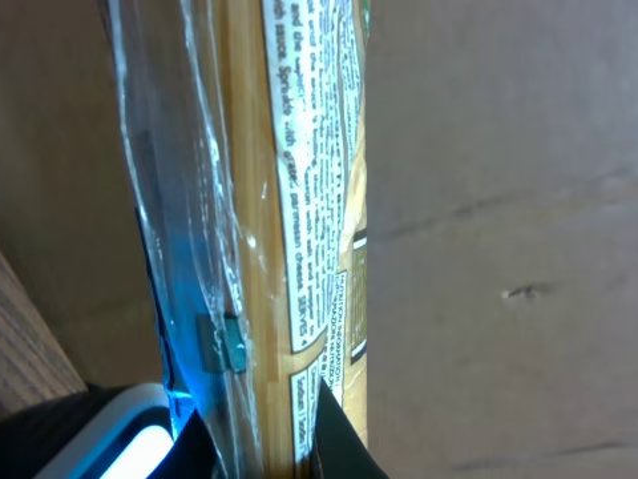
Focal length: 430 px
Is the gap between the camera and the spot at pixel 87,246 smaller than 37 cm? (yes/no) yes
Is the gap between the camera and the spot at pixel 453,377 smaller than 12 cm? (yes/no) no
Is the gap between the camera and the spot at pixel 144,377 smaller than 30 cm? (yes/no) yes
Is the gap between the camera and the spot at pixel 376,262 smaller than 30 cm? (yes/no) yes
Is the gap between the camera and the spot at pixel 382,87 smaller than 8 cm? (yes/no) no
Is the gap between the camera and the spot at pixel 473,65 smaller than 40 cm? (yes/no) yes
